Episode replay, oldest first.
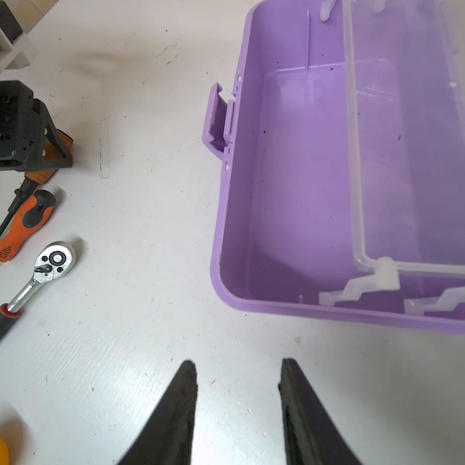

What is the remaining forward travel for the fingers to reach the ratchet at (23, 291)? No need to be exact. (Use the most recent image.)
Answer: 0.14 m.
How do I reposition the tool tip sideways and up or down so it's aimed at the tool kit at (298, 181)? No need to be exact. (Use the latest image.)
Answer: Right: 0.06 m; up: 0.01 m.
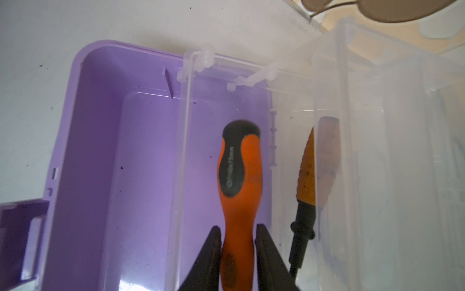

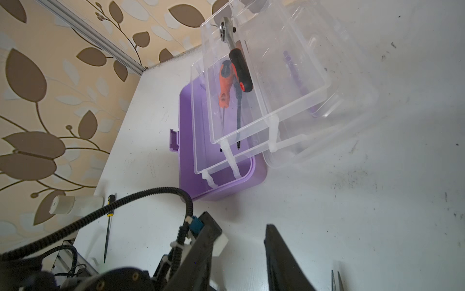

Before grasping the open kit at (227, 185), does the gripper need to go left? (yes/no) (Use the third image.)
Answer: Yes.
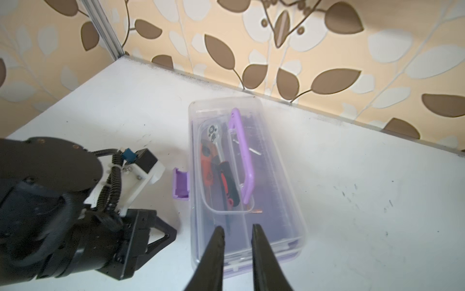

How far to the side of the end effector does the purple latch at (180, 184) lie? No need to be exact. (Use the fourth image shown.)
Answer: Left: 0.10 m.
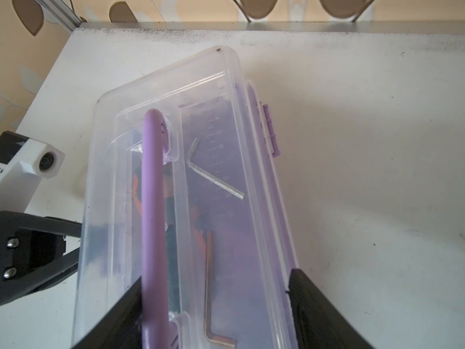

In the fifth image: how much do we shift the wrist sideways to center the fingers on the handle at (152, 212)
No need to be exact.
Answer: Left: 0.03 m.
